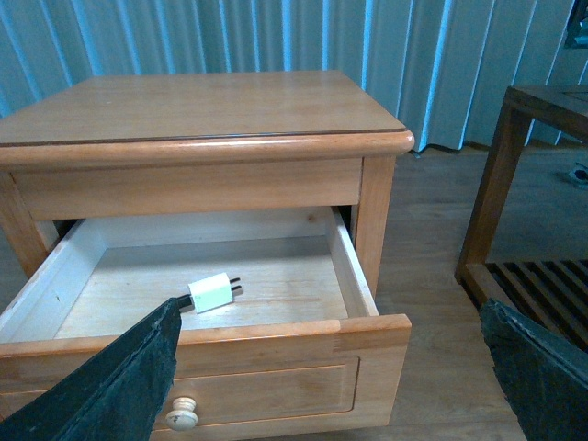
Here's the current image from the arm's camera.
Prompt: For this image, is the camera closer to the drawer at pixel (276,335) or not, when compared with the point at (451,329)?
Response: Yes

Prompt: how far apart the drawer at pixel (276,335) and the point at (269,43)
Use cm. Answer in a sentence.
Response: The distance of the drawer at pixel (276,335) from the point at (269,43) is about 140.3cm.

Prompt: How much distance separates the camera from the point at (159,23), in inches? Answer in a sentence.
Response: The estimated depth of the point at (159,23) from the camera is 51.9in.

